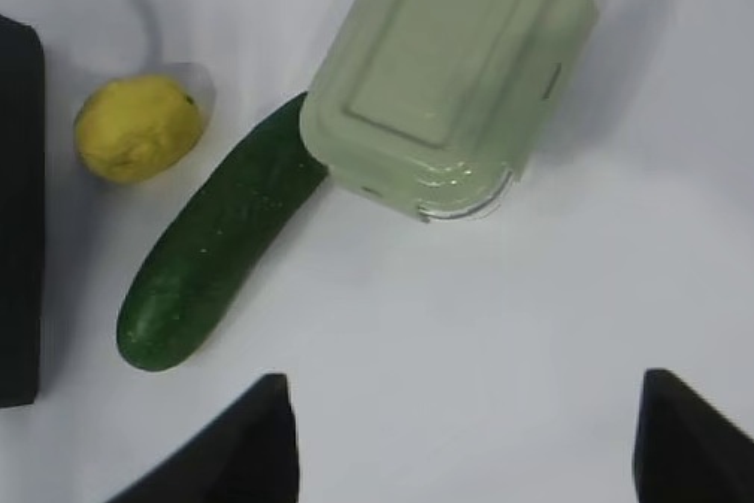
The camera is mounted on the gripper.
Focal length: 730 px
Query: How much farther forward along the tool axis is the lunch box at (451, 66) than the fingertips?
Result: Projected onto the approach axis, the distance from the fingertips to the lunch box at (451, 66) comes to 8.6 in.
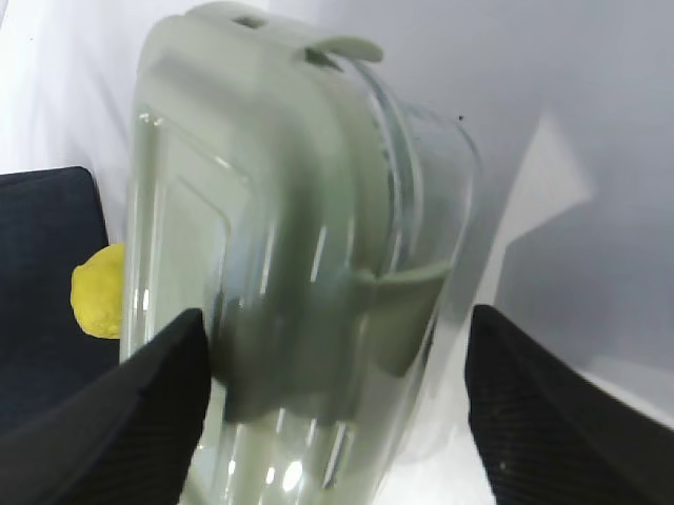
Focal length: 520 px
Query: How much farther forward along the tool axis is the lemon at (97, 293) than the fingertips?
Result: Projected onto the approach axis, the distance from the fingertips to the lemon at (97, 293) comes to 5.2 in.
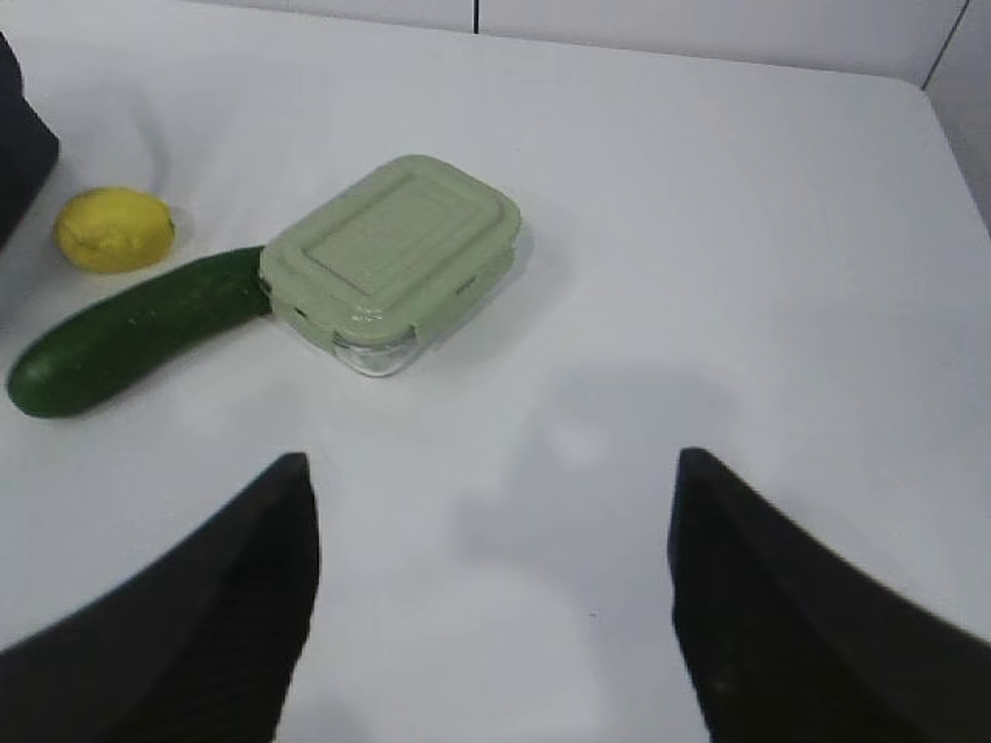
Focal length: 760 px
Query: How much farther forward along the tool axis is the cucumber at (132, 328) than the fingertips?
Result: Projected onto the approach axis, the distance from the fingertips to the cucumber at (132, 328) comes to 10.8 in.
